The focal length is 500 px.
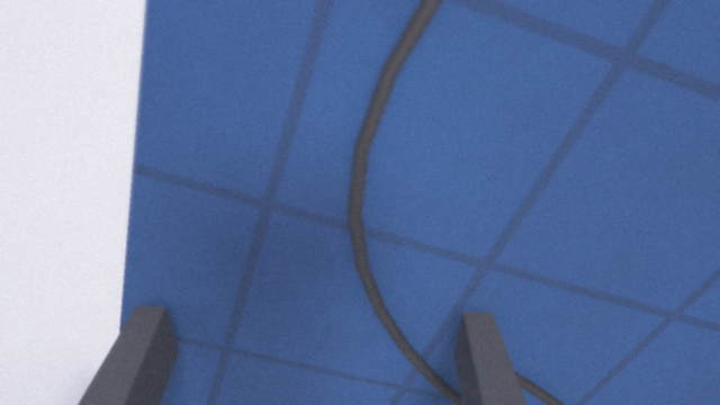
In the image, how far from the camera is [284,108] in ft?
0.32

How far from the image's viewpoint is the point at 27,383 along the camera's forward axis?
0.15 metres

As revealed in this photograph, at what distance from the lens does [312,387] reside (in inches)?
5.88

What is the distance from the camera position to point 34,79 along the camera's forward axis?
9.4cm

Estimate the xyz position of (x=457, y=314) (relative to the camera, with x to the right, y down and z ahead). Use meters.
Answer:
(0.025, 0.029, 0.129)

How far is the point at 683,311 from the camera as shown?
0.13m

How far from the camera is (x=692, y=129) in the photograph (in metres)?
0.10

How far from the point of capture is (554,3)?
8.4 centimetres

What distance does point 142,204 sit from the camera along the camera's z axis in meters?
0.11

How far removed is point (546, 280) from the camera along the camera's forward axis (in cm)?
12.2
